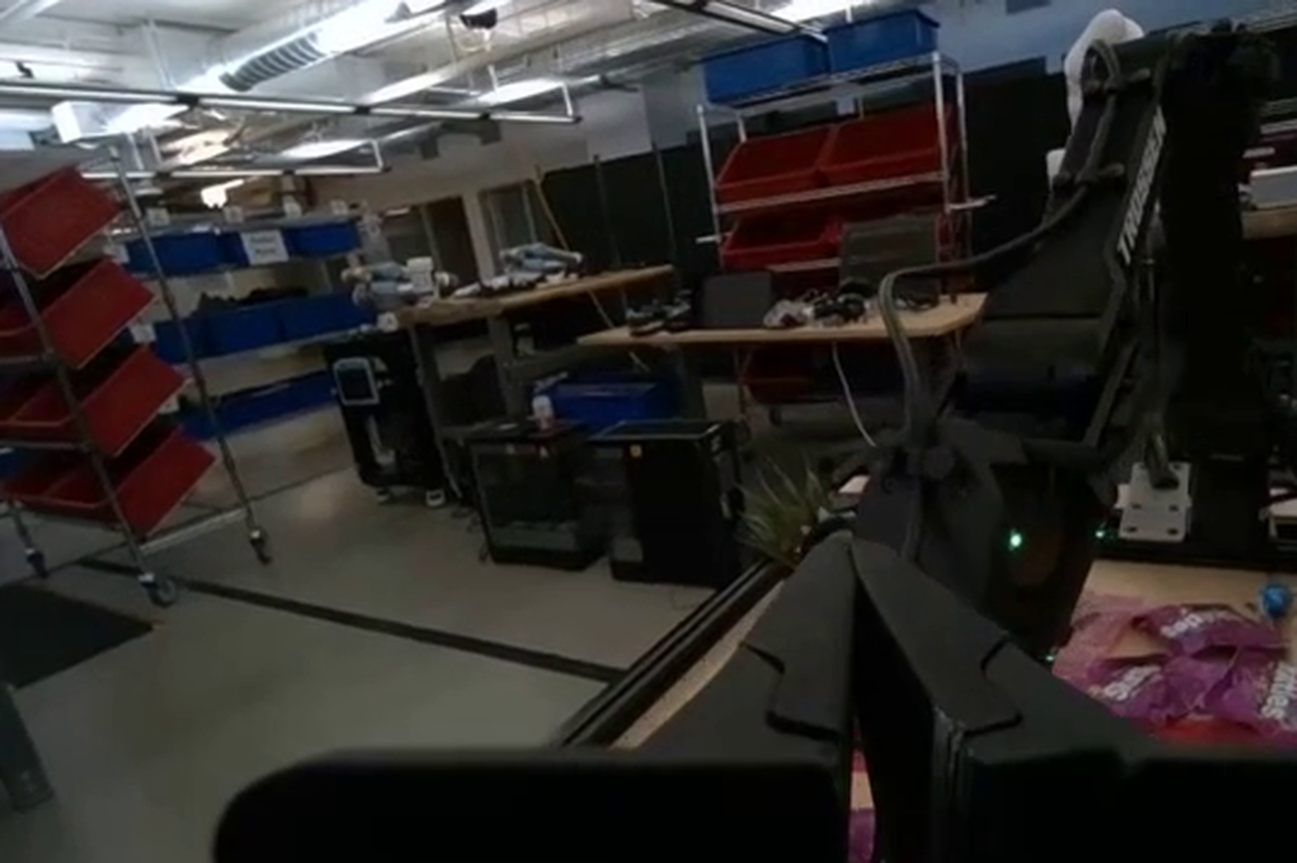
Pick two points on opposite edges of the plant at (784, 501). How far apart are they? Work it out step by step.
Real size ≈ 6.7 cm
Endpoints: (759, 550), (798, 475)
Apparent size = √((798 - 759)² + (550 - 475)²) = 85 px
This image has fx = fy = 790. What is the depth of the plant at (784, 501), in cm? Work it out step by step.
Distance from the camera = focal length × real size / apparent size = 790 × 6.7 / 85 = 62.3 cm
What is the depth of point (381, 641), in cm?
261.4
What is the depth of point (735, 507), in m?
2.680
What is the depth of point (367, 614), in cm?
282.0
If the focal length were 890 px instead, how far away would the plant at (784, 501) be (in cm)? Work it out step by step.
Distance from the camera = focal length × real size / apparent size = 890 × 6.7 / 85 = 70.2 cm
